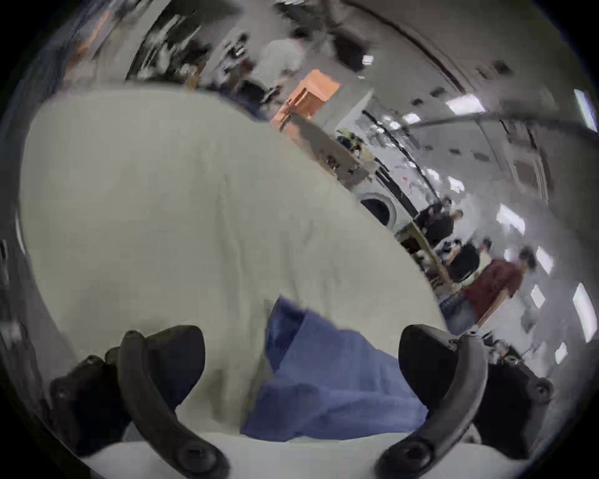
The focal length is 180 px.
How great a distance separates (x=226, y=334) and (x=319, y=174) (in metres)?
0.71

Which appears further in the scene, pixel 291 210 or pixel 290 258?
pixel 291 210

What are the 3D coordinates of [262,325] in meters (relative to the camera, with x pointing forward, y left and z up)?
(0.164, 0.037, -0.086)

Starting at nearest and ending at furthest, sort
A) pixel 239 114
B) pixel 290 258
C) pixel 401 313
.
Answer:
pixel 290 258 < pixel 401 313 < pixel 239 114

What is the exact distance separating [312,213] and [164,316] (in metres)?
0.35

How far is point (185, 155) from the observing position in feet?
0.74

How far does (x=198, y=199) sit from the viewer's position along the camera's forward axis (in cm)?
19.9

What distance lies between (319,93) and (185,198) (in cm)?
666.6

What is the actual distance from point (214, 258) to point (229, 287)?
0.04 meters

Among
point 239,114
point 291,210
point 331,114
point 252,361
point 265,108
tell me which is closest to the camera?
point 252,361

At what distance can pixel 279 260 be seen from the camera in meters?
0.23

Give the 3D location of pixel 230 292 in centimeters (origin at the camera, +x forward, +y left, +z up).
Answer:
(16.0, 6.8, -5.1)

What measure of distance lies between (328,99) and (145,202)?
259.95 inches

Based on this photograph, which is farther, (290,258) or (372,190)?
(372,190)

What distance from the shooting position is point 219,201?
0.22 m

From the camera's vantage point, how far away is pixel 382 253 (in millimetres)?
640

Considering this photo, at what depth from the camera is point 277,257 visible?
0.773ft

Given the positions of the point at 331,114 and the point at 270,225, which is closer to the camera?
the point at 270,225

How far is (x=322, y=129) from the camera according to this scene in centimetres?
124.3

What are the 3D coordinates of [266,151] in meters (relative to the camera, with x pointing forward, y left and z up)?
(0.468, 0.096, 0.257)

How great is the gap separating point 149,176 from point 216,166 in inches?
4.73

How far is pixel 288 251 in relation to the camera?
0.849 feet

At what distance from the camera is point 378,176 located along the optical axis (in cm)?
128.3
